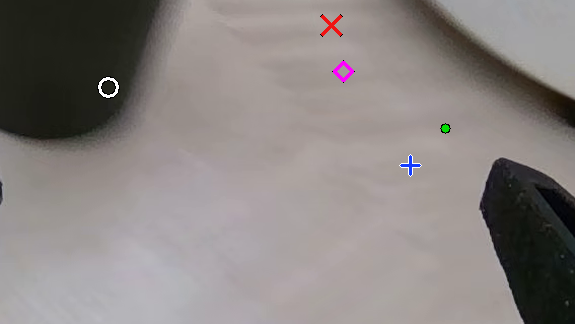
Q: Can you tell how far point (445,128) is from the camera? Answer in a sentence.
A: I'd estimate 29.4 cm.
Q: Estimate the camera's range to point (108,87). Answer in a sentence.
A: Point (108,87) sits about 20.8 cm away.
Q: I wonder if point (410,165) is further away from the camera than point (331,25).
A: No
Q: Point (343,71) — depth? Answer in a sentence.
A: The camera is 29.7 cm from point (343,71).
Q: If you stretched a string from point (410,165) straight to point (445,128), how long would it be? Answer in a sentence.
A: My estimate is 3.4 cm.
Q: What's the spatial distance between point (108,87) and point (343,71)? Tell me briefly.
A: Somewhere around 12.0 cm.
